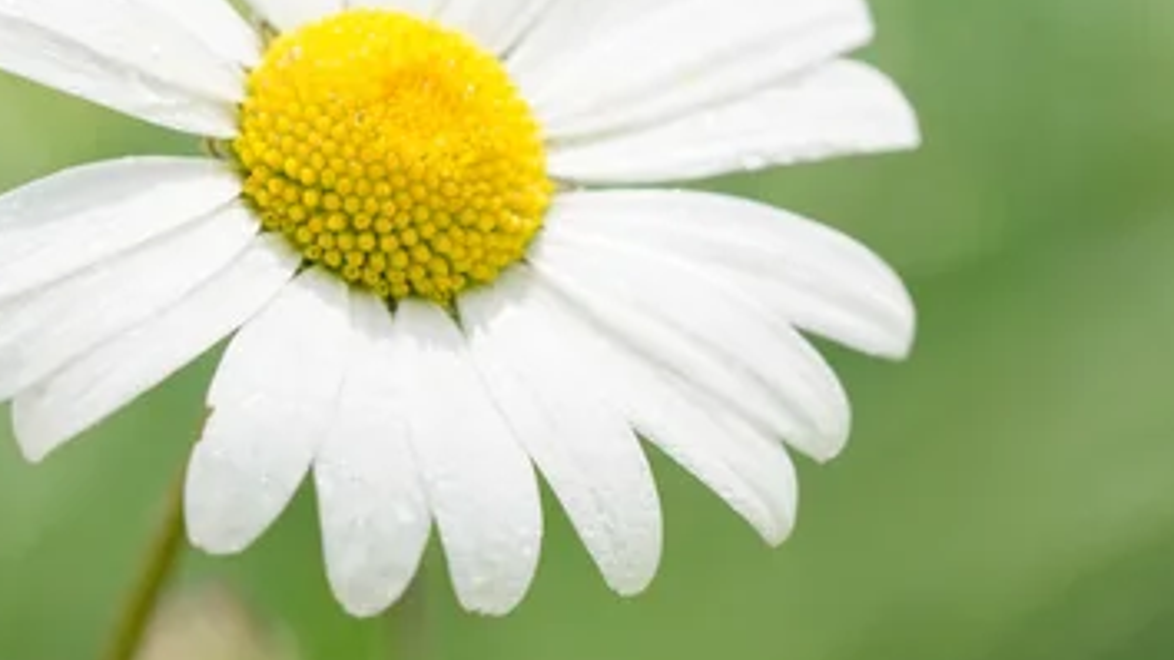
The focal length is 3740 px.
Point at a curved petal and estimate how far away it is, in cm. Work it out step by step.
Pixel: (761, 260)
Endpoints: (558, 197), (916, 320)
Apparent span = √((916 − 558)² + (320 − 197)²) = 379 px
Actual span ≈ 1.7 cm
Distance = focal length × actual span / apparent span = 3740 × 1.7 / 379 = 16.8 cm
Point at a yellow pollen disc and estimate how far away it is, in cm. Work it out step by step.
Pixel: (392, 154)
Endpoints: (253, 71), (528, 237)
Apparent span = √((528 − 253)² + (237 − 71)²) = 321 px
Actual span ≈ 1.4 cm
Distance = focal length × actual span / apparent span = 3740 × 1.4 / 321 = 16.3 cm
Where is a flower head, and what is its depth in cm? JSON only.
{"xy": [409, 154], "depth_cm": 16.1}
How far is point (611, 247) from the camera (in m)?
0.165
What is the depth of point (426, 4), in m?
0.171
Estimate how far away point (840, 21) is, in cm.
16.9
